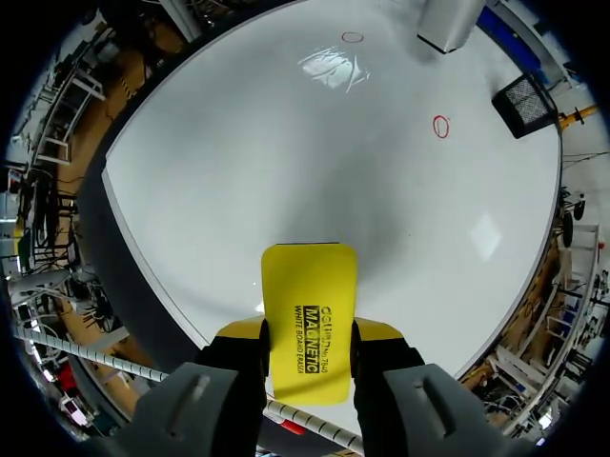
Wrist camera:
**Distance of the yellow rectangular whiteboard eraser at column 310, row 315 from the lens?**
It's 9.1 centimetres away.

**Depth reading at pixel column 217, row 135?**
That's 16.5 centimetres.

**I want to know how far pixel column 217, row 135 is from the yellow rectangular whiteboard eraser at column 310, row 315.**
They're about 17.9 centimetres apart.

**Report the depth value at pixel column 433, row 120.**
Depth: 15.8 centimetres.

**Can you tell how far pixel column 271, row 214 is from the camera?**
The depth is 16.4 centimetres.

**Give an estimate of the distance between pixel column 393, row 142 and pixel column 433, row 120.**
Estimated: 6.4 centimetres.

